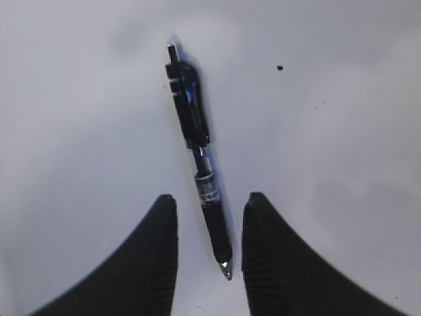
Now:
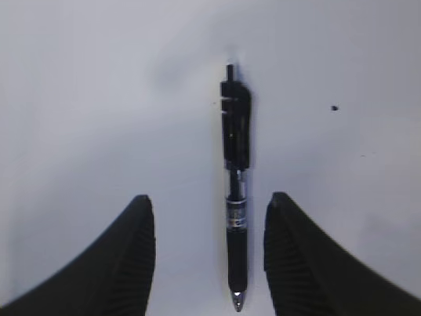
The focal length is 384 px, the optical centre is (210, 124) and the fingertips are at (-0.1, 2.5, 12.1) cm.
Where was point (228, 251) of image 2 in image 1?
[207, 225]
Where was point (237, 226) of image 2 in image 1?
[210, 199]
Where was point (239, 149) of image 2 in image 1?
[197, 126]
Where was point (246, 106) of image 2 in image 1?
[195, 83]
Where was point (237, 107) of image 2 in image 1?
[186, 87]
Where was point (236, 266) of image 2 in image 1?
[217, 238]
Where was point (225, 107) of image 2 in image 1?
[174, 89]
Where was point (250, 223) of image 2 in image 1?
[223, 193]
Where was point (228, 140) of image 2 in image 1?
[184, 120]
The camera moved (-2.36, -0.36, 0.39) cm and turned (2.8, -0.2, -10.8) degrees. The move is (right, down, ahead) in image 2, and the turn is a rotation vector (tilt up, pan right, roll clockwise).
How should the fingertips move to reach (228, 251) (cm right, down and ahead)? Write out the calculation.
In image 1: (207, 225)
Lens distortion: small
Corrected for the turn = (207, 225) rotated by (-2.8, 0.2, 10.8) degrees = (187, 243)
Parallax in x = 187 − 228 = -41 px
Pixels from centre = 187 − 210 = -23 px
Depth = (focal length × move right − pixels from centre × move ahead) / parallax = (384 × (-2.36) − (-23) × 0.39) / (-41) = (-906.24 − (-8.97)) / (-41) = -897.27 / (-41) = 21.9 cm
Right of the camera = (x − centre x) × depth / focal length = (228 − 210) × 21.9 / 384 = 1.0 cm
Down from the camera = (y − centre y) × depth / focal length = (251 − 124) × 21.9 / 384 = 7.2 cm
Offset = (right, down, depth) − fingertips = (1.0, 7.2, 21.9) − (-0.1, 2.5, 12.1) = (1.1, 4.7, 9.8) cm
Between the fingers? no
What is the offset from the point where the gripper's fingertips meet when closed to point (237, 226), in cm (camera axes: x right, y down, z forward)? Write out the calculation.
In image 1: (210, 199)
Lens distortion: small
Corrected for the turn = (210, 199) rotated by (-2.8, 0.2, 10.8) degrees = (195, 217)
Parallax in x = 195 − 237 = -42 px
Pixels from centre = 195 − 210 = -15 px
Depth = (focal length × move right − pixels from centre × move ahead) / parallax = (384 × (-2.36) − (-15) × 0.39) / (-42) = (-906.24 − (-5.85)) / (-42) = -900.39 / (-42) = 21.4 cm
Right of the camera = (x − centre x) × depth / focal length = (237 − 210) × 21.4 / 384 = 1.5 cm
Down from the camera = (y − centre y) × depth / focal length = (226 − 124) × 21.4 / 384 = 5.7 cm
Offset = (right, down, depth) − fingertips = (1.5, 5.7, 21.4) − (-0.1, 2.5, 12.1) = (1.6, 3.2, 9.3) cm
Between the fingers? no
